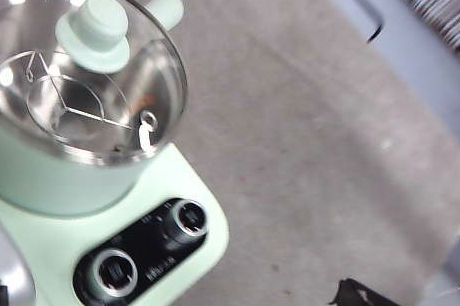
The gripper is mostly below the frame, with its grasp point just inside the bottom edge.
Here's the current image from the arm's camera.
Tell me how far into the scene the lid sits, measured from the camera. (Unit: centimetres)
I'd estimate 30.9 cm.
side-to-side offset of the lid from fingertips
(Unit: centimetres)
Approximately 6.9 cm to the left.
